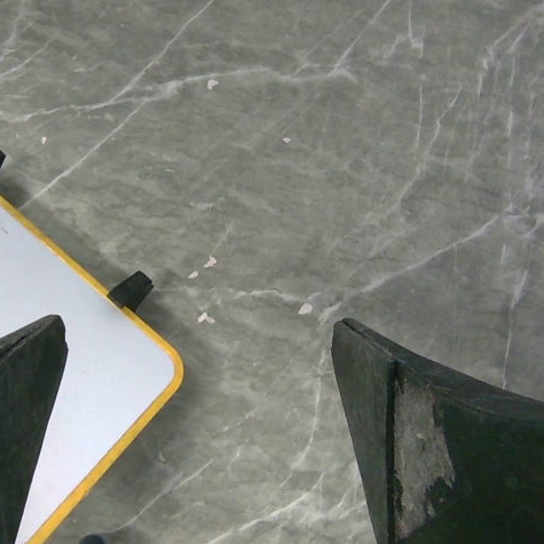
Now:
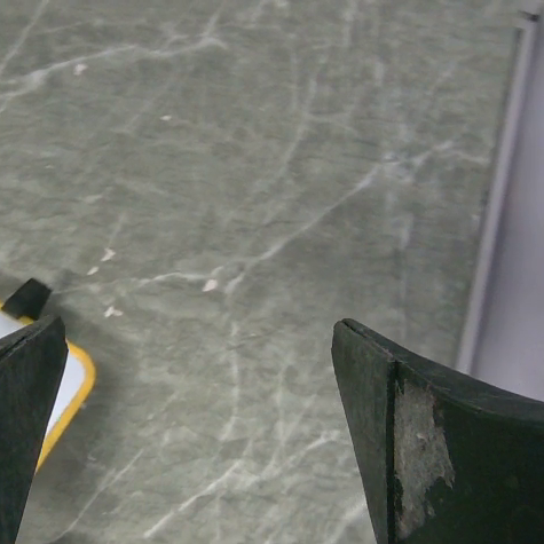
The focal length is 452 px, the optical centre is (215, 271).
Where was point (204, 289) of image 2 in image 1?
[298, 311]
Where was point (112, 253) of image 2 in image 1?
[214, 261]
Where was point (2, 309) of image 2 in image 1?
[109, 296]
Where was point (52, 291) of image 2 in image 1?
[153, 287]
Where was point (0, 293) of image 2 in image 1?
[106, 281]
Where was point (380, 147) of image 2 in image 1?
[502, 198]
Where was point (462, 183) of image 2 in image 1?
out of view
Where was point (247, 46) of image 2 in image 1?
[376, 81]
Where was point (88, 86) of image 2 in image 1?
[217, 101]
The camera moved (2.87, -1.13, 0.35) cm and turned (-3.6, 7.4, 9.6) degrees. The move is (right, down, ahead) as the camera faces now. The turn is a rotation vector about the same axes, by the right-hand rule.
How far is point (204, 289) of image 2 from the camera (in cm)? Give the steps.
Match in image 1: (298, 311)
Lens distortion: small
Without the rotation = (298, 311) rotated by (3.6, -7.4, -9.6) degrees = (242, 273)
Disparity in x = 242 − 204 = 38 px
Pixels from centre = 242 − 215 = 27 px
Depth = (focal length × move right − pixels from centre × move ahead) / disparity = (452 × 2.87 − 27 × 0.35) / 38 = (1297.24 − 9.45) / 38 = 1287.79 / 38 = 33.9 cm
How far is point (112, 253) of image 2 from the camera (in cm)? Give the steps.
Match in image 1: (214, 261)
Lens distortion: small
Without the rotation = (214, 261) rotated by (3.6, -7.4, -9.6) degrees = (151, 238)
Disparity in x = 151 − 112 = 39 px
Pixels from centre = 151 − 215 = -64 px
Depth = (focal length × move right − pixels from centre × move ahead) / disparity = (452 × 2.87 − (-64) × 0.35) / 39 = (1297.24 − (-22.4)) / 39 = 1319.64 / 39 = 33.8 cm
